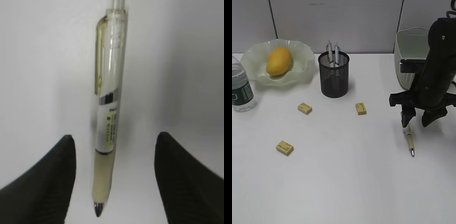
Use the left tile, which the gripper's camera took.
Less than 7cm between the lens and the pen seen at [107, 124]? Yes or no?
No.
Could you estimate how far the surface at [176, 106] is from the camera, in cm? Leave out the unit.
13.7
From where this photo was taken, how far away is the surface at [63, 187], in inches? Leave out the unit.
3.9
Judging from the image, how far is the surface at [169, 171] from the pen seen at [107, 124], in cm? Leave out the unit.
5.2
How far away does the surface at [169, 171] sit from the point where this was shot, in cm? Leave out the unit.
9.7
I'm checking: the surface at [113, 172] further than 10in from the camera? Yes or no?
No.
